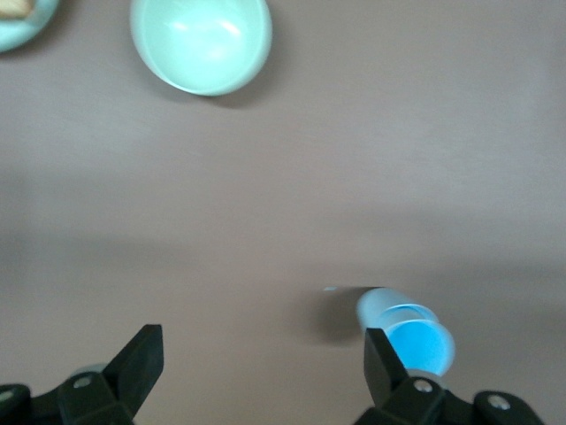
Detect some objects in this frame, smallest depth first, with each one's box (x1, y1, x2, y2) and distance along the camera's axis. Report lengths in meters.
blue plastic cup: [357, 288, 455, 375], 0.380 m
mint green bowl: [130, 0, 272, 96], 0.390 m

